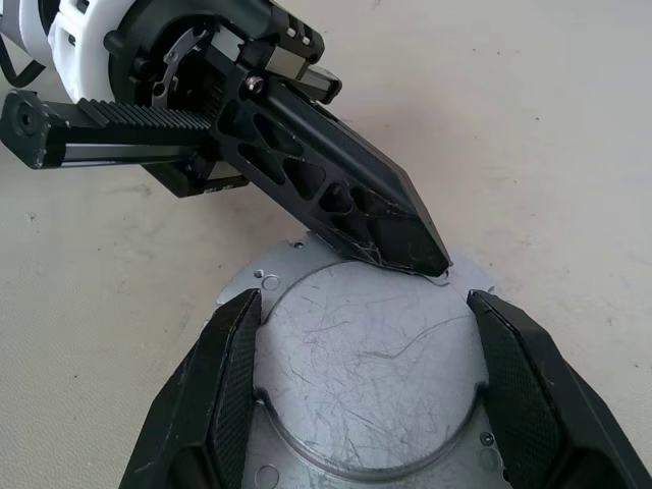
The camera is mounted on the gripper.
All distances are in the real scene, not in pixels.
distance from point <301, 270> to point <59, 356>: 9.5 centimeters
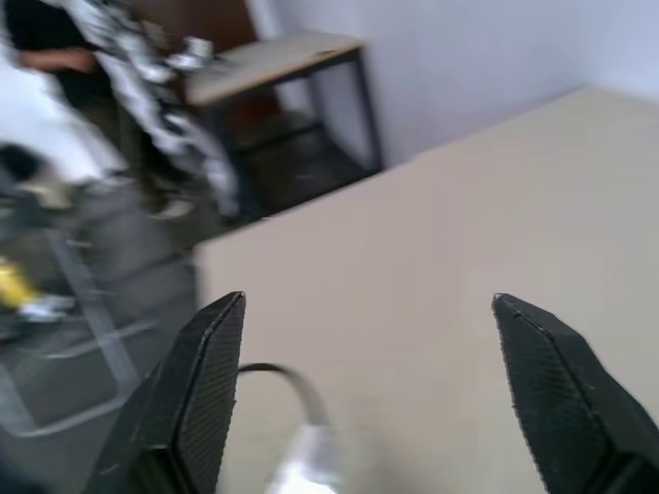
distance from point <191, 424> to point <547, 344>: 6.8 centimeters
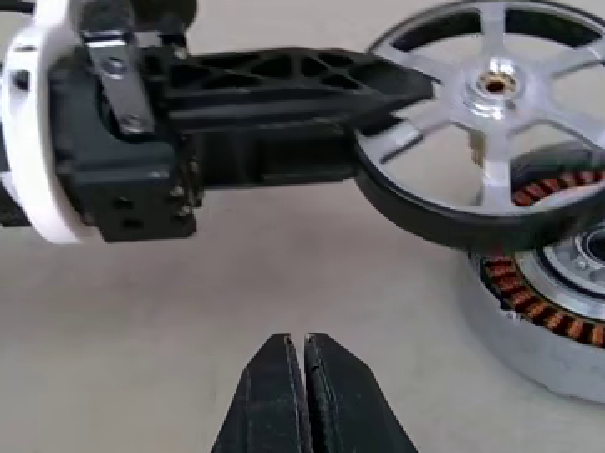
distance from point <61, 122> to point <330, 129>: 7.1 centimeters
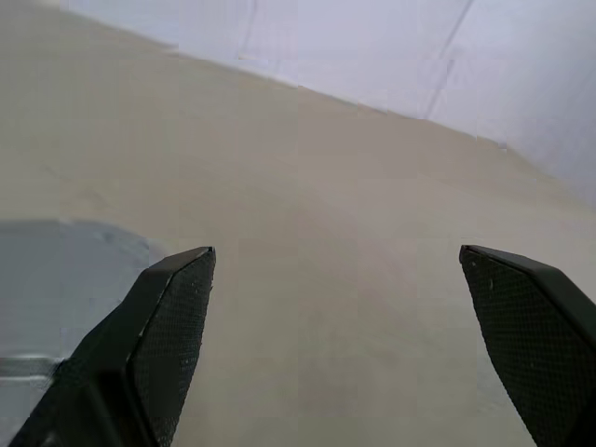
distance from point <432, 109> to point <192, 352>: 88.6 centimeters
